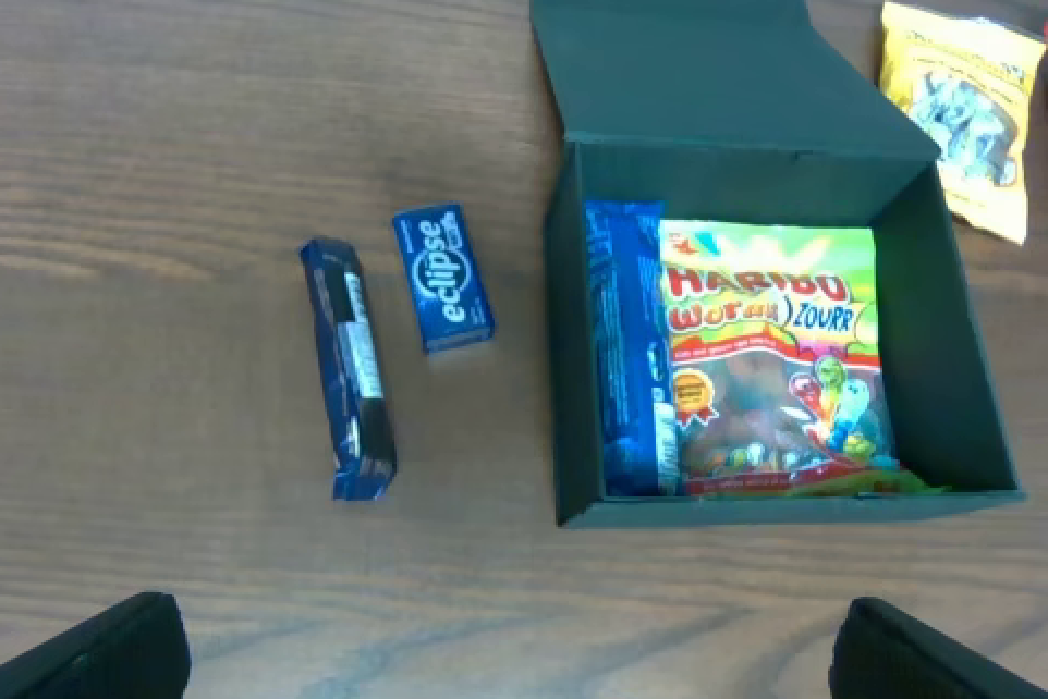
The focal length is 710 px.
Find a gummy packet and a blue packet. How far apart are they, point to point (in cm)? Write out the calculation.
Gummy packet: at (957, 59), depth ≈ 46.8 cm
Blue packet: at (351, 382), depth ≈ 34.8 cm
Difference across the image ≈ 43.5 cm
Depth difference = 46.8 - 34.8 = 12.0 cm
Distance = sqrt(difference across the image^2 + depth difference^2) = sqrt(43.5^2 + 12.0^2) = 45.1 cm
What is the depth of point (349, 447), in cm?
33.9
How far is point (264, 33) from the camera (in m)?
0.45
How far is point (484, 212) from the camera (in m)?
0.42
